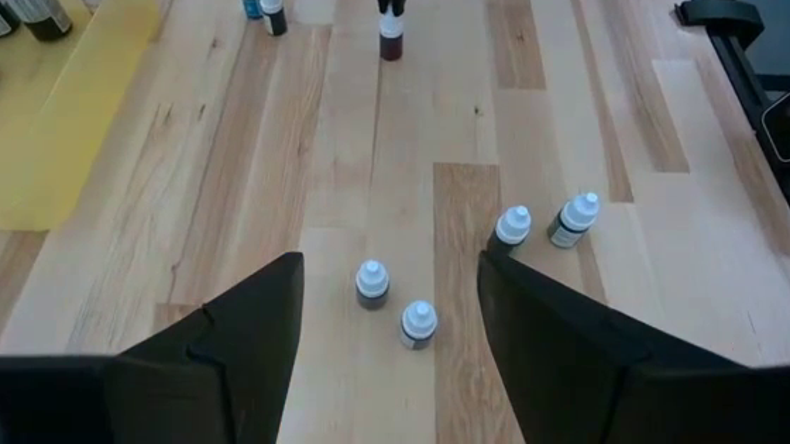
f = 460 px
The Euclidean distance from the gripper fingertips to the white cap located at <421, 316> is 0.130 m.
